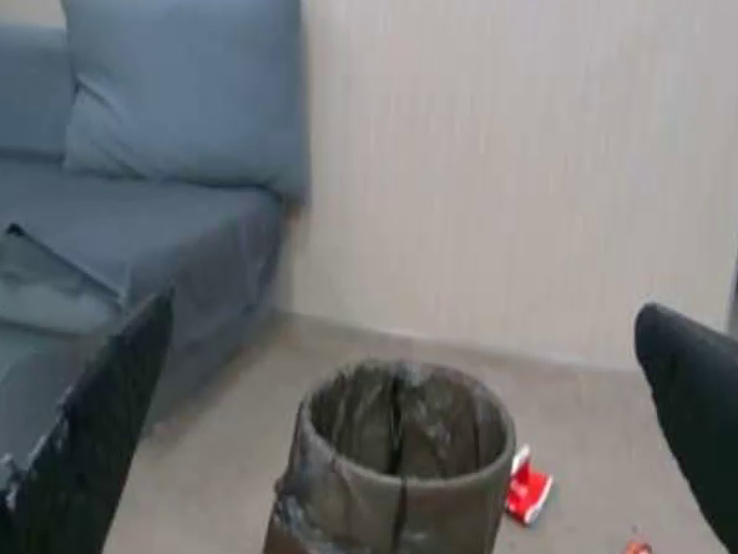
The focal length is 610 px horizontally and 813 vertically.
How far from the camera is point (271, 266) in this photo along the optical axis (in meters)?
1.608

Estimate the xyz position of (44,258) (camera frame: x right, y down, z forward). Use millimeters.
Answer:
(-560, -23, 1032)

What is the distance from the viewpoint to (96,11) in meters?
1.624

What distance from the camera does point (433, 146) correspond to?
165.0cm

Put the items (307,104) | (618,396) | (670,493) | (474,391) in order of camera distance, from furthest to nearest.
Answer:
(307,104), (618,396), (670,493), (474,391)

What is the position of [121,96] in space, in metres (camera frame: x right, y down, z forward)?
(-0.656, -0.357, 1.612)

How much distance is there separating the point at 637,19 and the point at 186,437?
1272 millimetres

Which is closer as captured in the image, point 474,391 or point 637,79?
point 474,391

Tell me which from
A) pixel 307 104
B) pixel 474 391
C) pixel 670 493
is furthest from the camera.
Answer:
pixel 307 104

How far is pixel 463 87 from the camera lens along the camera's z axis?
5.285 ft

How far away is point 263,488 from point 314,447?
475 millimetres

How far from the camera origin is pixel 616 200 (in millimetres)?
1577

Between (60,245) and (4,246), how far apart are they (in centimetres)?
10.5

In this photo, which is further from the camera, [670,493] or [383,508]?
[670,493]

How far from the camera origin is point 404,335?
174.3 centimetres

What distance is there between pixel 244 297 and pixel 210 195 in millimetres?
237

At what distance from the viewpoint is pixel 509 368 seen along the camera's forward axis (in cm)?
159.9

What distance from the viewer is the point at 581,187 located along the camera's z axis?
5.218 ft

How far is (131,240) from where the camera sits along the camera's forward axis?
1.098m

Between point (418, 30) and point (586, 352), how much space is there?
786 mm

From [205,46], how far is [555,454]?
1.140 meters

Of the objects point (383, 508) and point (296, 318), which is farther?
point (296, 318)

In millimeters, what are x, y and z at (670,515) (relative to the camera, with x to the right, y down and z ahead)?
(548, 326, 1089)
